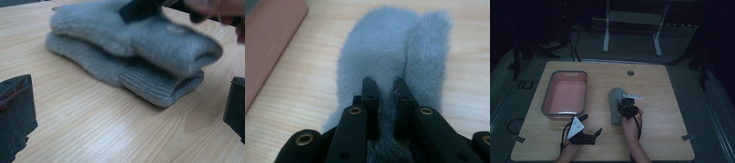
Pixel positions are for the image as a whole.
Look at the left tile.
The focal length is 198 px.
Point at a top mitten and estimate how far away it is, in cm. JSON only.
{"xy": [146, 35], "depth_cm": 19.6}
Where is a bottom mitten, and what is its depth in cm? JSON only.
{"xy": [109, 65], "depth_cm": 23.6}
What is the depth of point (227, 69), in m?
0.28
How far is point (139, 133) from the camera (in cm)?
17.8
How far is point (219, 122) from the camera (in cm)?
19.5
